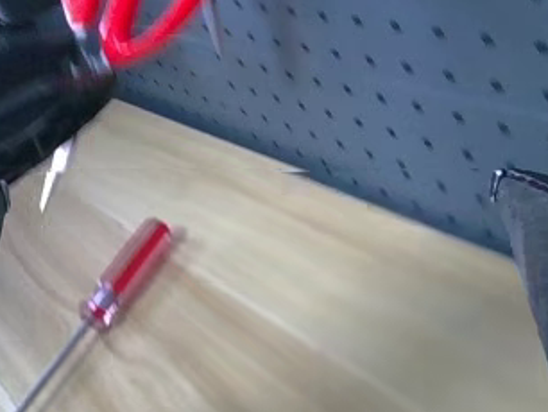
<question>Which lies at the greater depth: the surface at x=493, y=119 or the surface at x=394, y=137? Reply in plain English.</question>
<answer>The surface at x=394, y=137 sits farther back.</answer>
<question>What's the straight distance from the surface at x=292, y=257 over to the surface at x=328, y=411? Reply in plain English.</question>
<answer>Just about 4.2 inches.</answer>
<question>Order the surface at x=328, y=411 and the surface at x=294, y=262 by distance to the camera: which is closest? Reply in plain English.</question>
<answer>The nearer one is the surface at x=328, y=411.</answer>
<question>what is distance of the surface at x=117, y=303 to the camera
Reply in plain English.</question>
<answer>About 17.7 inches from the camera.</answer>
